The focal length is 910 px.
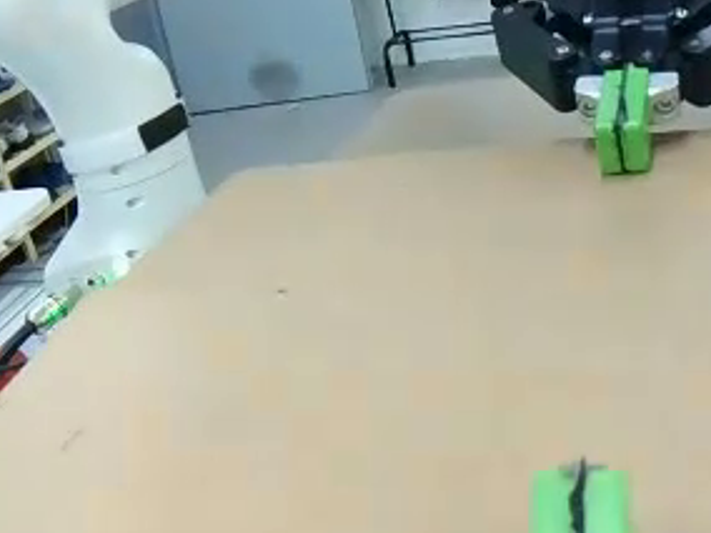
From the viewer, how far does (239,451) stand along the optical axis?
8.46 inches

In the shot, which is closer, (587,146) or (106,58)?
(587,146)

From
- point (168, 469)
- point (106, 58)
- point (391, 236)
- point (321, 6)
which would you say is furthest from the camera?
point (321, 6)

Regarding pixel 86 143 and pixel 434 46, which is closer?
pixel 86 143

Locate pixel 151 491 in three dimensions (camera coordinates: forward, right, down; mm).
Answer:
(208, -50, 53)

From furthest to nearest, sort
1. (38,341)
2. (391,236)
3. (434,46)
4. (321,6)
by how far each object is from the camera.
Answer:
(434,46) → (321,6) → (38,341) → (391,236)

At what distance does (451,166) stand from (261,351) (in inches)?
5.12

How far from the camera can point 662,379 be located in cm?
20.1

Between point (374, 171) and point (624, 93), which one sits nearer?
point (624, 93)

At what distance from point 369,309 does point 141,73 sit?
51.9cm

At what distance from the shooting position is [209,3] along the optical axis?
13.168ft

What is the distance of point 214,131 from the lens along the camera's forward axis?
407.1cm

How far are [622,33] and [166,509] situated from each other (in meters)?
0.25

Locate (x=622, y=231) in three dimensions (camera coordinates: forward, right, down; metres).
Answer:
(0.270, 0.083, -0.011)

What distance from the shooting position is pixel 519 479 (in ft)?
0.57

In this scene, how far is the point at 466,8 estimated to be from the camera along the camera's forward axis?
4074mm

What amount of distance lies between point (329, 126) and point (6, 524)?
3.63 meters

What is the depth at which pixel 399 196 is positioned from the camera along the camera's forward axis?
1.096 feet

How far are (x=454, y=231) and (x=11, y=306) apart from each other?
0.80 metres

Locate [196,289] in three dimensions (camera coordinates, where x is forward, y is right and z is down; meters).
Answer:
(0.305, -0.055, 0.008)

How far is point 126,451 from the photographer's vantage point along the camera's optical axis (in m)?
0.23

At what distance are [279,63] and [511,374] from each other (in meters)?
4.02

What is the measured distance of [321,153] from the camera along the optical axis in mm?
3469
